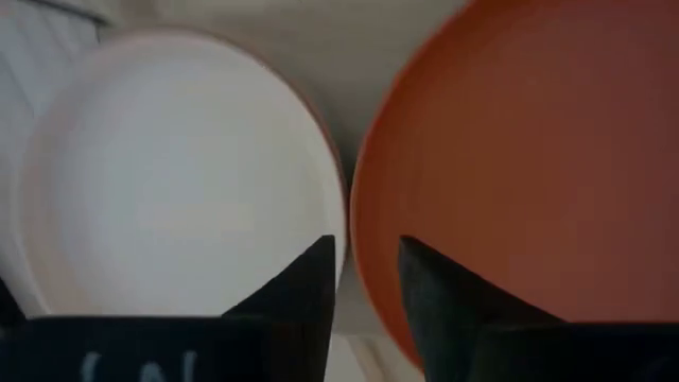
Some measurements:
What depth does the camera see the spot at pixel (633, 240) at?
About 16.4 cm from the camera.
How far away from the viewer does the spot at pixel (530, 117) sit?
Somewhere near 16.3 cm.
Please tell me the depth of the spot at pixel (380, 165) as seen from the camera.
15.8 cm or so.
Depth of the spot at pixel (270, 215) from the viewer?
About 20.1 cm.
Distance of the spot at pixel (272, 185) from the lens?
Around 19.7 cm.
